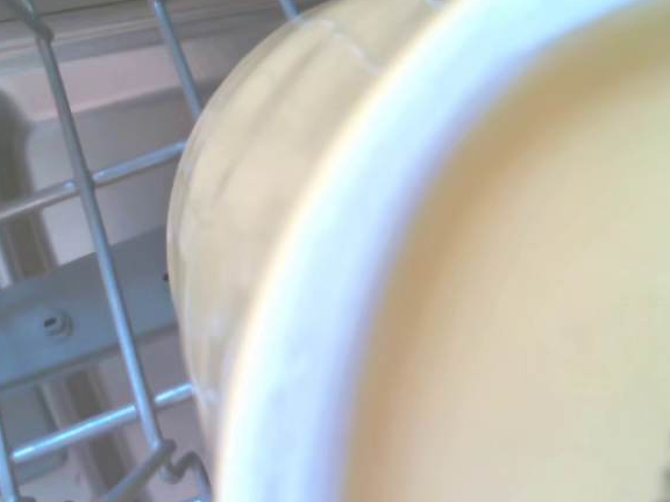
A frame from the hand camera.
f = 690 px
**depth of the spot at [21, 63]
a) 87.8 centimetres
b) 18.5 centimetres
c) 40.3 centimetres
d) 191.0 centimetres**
c)

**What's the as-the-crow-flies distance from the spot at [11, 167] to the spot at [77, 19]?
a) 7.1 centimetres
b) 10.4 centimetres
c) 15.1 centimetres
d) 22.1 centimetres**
b)

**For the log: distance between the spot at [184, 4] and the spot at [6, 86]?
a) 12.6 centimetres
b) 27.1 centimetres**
a)

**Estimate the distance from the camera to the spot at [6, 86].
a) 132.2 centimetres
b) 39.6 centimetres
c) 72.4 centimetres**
b)

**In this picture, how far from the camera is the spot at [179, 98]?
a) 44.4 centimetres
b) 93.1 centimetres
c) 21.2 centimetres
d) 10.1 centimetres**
a)

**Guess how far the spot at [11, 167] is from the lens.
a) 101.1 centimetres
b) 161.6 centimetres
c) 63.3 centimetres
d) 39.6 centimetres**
d)

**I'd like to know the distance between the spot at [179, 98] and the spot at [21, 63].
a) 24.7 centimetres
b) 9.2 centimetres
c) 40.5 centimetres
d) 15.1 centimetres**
b)

